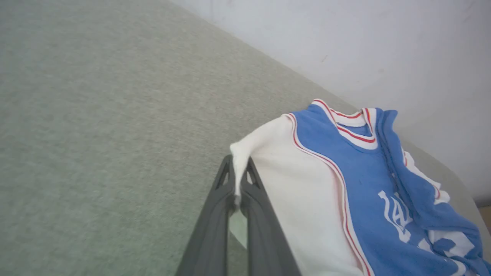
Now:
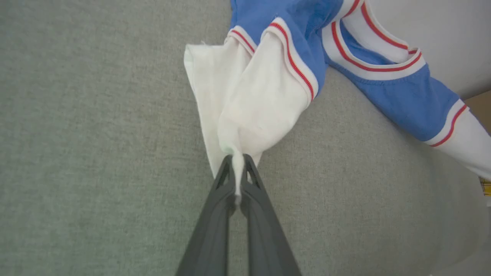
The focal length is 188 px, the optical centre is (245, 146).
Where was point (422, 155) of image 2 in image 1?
out of view
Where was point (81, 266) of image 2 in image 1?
out of view
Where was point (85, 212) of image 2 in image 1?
out of view
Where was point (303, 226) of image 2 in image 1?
out of view
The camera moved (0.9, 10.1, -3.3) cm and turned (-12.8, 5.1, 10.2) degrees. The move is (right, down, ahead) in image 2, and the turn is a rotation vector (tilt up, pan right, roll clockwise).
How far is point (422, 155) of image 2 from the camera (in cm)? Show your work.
Same point in image 1: out of view, so can't triangulate
Depth by eye ≈ 31.2 cm
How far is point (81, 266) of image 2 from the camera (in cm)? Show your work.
Same point in image 1: out of view, so can't triangulate
Depth by eye ≈ 10.5 cm
